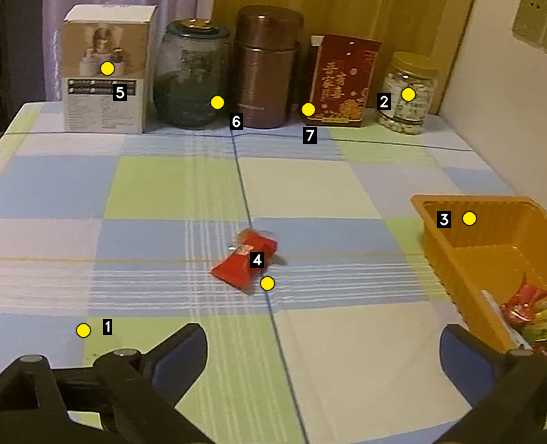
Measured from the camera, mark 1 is 36 cm away.
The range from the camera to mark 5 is 58 cm.
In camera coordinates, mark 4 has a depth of 45 cm.
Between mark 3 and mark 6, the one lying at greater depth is mark 6.
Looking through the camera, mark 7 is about 73 cm away.
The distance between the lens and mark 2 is 74 cm.
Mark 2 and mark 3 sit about 33 cm from each other.
